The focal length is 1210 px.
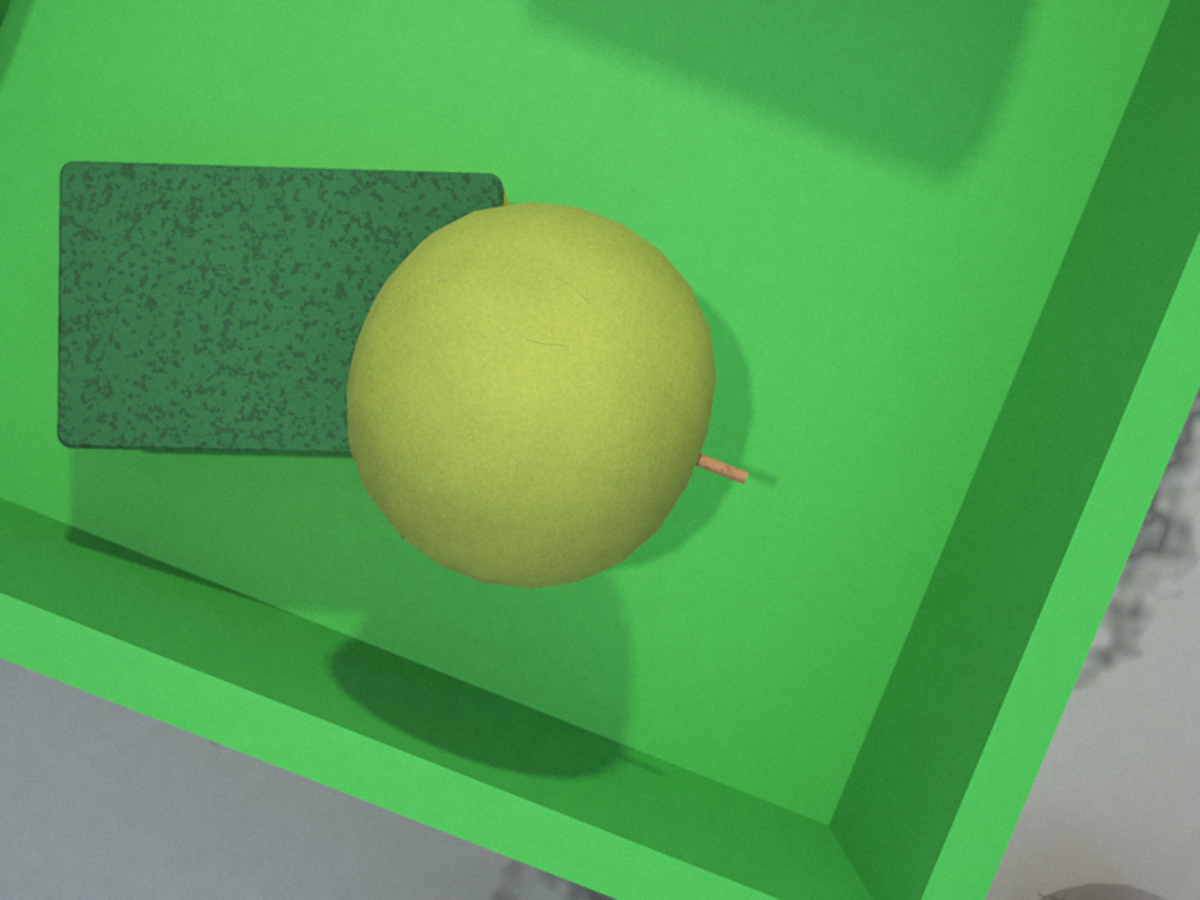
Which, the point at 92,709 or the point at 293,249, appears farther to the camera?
the point at 92,709

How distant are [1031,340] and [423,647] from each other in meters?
0.18

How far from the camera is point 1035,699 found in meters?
0.25

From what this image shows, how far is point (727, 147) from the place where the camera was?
313mm

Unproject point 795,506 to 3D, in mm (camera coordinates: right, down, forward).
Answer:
(51, 15, 317)

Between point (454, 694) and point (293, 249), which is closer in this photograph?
point (293, 249)

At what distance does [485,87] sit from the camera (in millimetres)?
311

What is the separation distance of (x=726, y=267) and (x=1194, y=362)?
0.12m

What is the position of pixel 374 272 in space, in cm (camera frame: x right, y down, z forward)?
(-5.1, -4.0, 27.4)

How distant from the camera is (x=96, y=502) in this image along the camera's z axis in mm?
314

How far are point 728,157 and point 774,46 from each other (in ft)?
0.10

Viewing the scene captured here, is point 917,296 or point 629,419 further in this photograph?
point 917,296

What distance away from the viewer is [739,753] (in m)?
0.32

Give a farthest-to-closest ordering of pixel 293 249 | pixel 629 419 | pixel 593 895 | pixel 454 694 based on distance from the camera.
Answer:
pixel 593 895, pixel 454 694, pixel 293 249, pixel 629 419

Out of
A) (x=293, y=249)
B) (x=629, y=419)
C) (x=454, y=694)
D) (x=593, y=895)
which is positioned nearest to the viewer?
(x=629, y=419)

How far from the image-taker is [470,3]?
31.1cm

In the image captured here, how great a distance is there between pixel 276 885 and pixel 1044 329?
248mm

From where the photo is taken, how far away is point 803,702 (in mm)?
319

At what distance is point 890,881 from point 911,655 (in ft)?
0.20

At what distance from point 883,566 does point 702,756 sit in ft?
0.23

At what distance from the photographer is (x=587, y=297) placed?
0.21 m

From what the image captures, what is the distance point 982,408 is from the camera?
31.7cm

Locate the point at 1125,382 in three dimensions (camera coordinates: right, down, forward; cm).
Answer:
(10.9, -1.4, 25.0)
